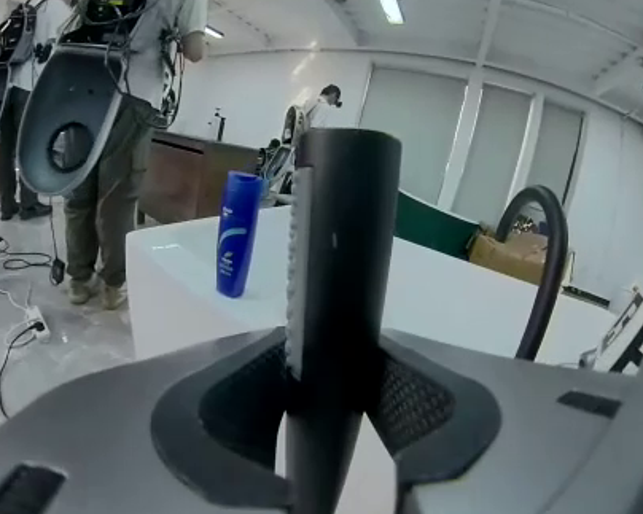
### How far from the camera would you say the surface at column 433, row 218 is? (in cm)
282.5

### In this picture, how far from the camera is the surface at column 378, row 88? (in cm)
331.3

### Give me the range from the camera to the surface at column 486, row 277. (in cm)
75.2

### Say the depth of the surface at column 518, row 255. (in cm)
186.0

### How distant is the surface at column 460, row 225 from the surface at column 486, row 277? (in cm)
238.6

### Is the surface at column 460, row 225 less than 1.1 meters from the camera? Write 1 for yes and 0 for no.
0

